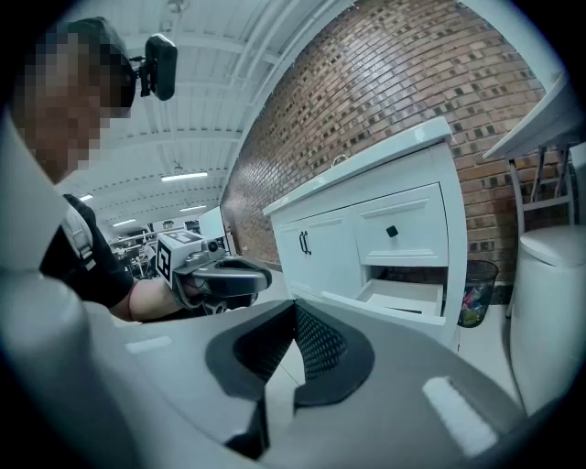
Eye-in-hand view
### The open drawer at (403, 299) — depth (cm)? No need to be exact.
38

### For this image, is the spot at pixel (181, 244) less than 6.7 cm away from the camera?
No

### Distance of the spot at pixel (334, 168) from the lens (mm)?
447

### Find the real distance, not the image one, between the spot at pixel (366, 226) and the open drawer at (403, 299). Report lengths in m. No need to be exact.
0.29

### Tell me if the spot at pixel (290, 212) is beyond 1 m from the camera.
No

